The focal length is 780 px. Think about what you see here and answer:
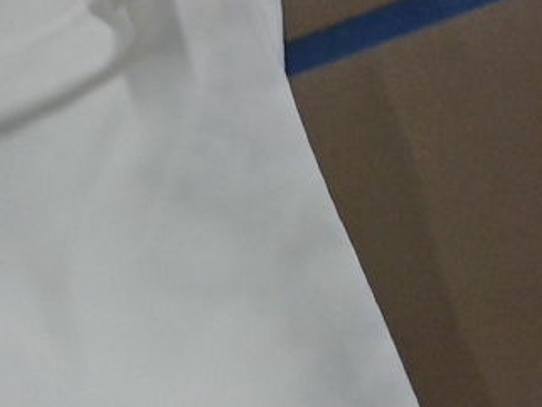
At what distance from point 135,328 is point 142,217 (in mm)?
32

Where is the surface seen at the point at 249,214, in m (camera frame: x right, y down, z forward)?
(-0.006, 0.003, 0.217)

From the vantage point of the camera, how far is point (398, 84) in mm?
212

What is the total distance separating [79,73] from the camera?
8.83 inches

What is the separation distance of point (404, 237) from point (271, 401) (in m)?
0.06

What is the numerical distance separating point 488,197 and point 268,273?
63 mm

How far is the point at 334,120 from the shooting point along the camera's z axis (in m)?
0.22

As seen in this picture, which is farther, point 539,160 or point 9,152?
point 9,152

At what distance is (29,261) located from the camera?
0.765 feet

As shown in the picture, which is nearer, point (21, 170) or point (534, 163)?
point (534, 163)

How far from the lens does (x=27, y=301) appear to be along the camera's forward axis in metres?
0.23

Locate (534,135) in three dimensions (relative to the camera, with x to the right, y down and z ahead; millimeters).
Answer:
(69, -18, 206)

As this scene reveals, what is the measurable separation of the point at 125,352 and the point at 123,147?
0.196 feet

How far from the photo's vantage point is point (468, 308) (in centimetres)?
21.4

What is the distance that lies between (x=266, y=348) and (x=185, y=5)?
99 millimetres

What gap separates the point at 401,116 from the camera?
21.2 cm

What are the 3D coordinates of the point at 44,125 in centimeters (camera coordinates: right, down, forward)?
(-6.7, -2.3, 22.8)

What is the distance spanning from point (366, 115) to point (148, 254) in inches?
2.90

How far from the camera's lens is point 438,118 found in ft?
0.69

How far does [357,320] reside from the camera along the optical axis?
0.703ft
